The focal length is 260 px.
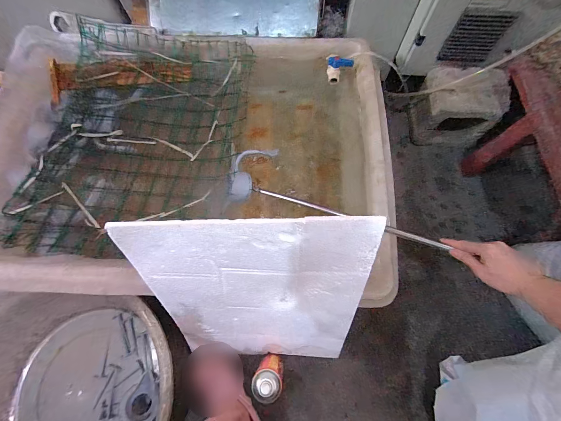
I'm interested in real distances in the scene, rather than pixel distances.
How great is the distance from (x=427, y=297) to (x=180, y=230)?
0.74 meters

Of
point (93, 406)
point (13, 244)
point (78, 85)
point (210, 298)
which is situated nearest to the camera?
point (210, 298)

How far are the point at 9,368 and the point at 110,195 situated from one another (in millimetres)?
535

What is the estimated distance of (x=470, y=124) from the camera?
845 mm

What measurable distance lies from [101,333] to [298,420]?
23.65 inches

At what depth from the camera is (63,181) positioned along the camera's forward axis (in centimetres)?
71.2

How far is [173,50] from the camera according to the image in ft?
2.67

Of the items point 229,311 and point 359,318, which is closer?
point 229,311

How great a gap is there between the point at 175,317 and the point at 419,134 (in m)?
0.96

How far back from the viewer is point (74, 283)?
0.57 metres

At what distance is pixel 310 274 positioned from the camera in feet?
1.52

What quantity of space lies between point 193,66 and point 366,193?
25.87 inches

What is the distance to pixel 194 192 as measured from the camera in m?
0.70

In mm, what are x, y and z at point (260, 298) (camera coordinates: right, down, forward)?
(-42, 180, 537)

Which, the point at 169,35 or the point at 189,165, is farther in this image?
the point at 169,35

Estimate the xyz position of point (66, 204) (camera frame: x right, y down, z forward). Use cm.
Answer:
(-56.8, -1.6, 69.5)

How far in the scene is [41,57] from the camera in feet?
2.57

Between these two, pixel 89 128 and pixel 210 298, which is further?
pixel 89 128

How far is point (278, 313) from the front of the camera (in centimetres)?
57.6

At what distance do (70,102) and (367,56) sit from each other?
900 mm

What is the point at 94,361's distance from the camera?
0.74 metres

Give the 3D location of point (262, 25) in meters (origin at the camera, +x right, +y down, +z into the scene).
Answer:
(-0.055, -0.579, 0.816)

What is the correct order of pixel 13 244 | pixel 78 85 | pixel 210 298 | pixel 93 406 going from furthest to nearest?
pixel 78 85 → pixel 93 406 → pixel 13 244 → pixel 210 298
